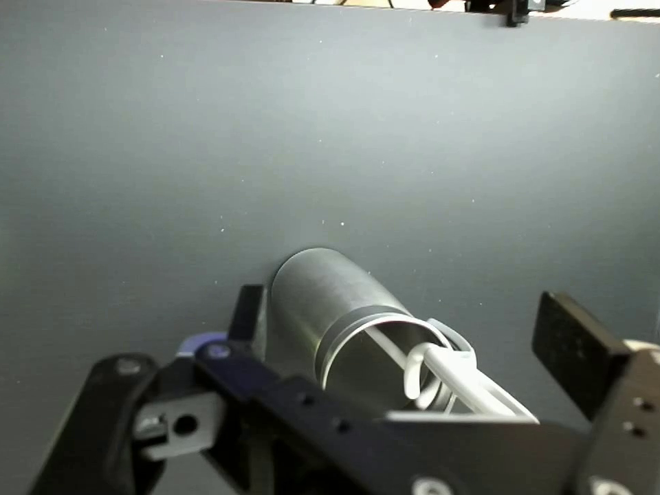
Estimate the real-world distance between point (424, 286) and point (215, 166). (in meters) Just the number.
=> 0.253
Find the depth of point (215, 166). (in meters) Just the number.
=> 0.480
From where this photo was taken, how far away is point (260, 239) (meters)? Just the number.
=> 0.501
For this image, determine the depth of point (2, 350). (in meters) Just the number.
=> 0.461
Give the 3D distance separating point (96, 349) and point (260, 239). (in meters) Just the number.
=> 0.191
Can you tell if point (424, 286) is more than 0.3 m away from the camera?
=> yes
Where along the depth axis is point (96, 349), counting from the camera (meters)? Just the number.
=> 0.481
Point (320, 271) — depth (meters)? Just the number.
=> 0.434
